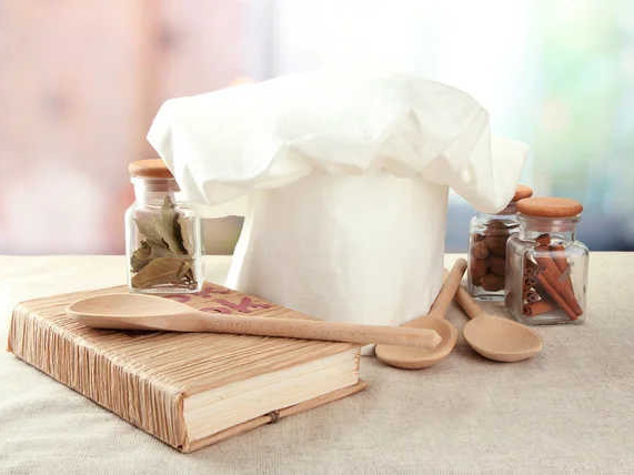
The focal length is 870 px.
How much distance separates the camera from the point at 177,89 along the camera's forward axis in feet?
3.77

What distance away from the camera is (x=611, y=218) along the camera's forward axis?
4.06 ft

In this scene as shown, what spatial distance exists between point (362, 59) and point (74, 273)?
17.9 inches

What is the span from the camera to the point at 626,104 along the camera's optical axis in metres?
1.21

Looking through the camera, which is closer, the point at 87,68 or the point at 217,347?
the point at 217,347

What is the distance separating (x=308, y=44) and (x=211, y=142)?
0.52m

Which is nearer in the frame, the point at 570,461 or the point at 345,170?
the point at 570,461

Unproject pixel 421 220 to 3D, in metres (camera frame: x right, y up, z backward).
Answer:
(0.09, 0.01, -0.74)

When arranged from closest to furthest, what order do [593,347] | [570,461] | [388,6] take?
1. [570,461]
2. [593,347]
3. [388,6]

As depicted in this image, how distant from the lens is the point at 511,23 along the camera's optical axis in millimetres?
1154

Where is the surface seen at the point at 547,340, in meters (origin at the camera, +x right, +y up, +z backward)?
(0.20, -0.09, -0.76)

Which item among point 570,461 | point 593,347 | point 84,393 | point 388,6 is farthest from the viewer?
point 388,6

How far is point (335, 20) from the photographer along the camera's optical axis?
1.13 m

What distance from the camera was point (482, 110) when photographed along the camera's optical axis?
65cm

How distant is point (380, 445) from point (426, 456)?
3cm

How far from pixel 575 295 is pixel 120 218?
2.16 ft

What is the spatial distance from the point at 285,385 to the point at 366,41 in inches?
25.7

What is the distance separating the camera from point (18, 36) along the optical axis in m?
1.13

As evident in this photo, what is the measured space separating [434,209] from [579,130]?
20.9 inches

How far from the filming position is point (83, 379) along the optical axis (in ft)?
2.05

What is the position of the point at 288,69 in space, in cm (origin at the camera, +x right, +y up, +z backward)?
(-4, 22, -114)

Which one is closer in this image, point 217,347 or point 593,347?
point 217,347

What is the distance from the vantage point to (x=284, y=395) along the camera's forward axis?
1.95ft
